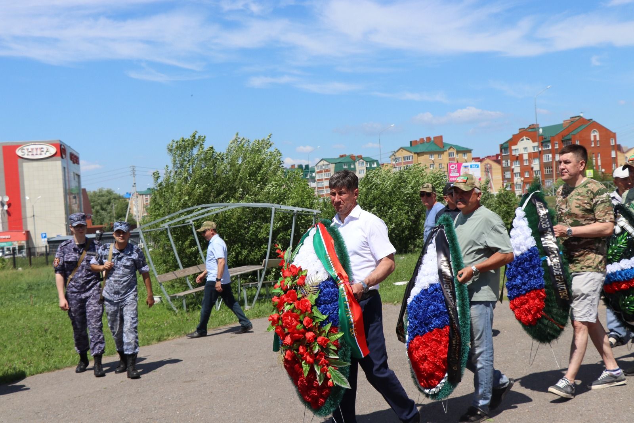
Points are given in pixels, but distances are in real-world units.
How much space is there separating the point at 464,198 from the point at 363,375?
8.31ft

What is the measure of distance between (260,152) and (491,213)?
15652mm

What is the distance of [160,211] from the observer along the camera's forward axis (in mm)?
17734

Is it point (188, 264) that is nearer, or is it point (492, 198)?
point (188, 264)

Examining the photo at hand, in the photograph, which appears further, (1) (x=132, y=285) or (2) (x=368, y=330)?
(1) (x=132, y=285)

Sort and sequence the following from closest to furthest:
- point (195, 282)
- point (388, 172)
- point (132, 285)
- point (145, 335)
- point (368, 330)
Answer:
point (368, 330) < point (132, 285) < point (145, 335) < point (195, 282) < point (388, 172)

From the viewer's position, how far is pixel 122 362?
794 centimetres

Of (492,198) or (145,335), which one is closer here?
(145,335)

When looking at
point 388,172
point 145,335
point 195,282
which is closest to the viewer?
point 145,335

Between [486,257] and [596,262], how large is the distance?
116 centimetres

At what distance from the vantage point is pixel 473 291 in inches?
191

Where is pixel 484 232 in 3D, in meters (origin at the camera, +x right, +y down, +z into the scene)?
(1.35, 0.17, 4.90)

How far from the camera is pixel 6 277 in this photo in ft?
97.0

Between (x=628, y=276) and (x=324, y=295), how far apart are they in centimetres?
324

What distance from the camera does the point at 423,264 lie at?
486 centimetres

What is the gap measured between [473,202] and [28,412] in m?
4.97

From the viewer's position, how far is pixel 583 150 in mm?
5504

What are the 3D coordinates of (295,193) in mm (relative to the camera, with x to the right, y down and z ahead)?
(-641, -557, 18344)

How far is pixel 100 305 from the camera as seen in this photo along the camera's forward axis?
7.95 m

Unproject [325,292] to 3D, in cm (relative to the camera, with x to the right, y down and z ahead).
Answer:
(6, 58, 431)

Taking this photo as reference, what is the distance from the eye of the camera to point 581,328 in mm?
5316

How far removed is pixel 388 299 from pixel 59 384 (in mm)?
6441

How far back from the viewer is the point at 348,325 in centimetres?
427
